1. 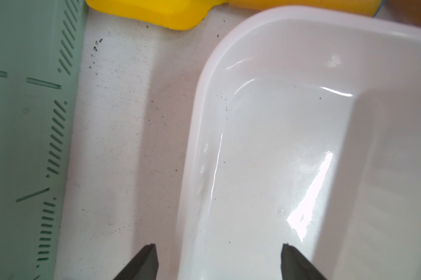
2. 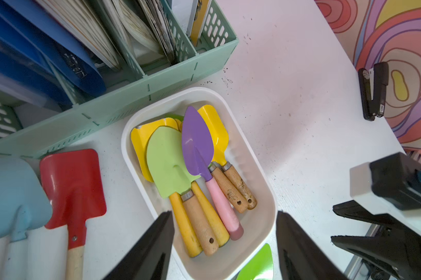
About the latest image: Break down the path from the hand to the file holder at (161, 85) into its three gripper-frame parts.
Approximately 9.5 cm to the left, 1.7 cm up and 20.4 cm forward.
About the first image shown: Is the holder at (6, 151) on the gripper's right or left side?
Should be left.
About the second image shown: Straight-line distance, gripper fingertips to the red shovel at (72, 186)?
The fingertips are 25.2 cm from the red shovel at (72, 186).
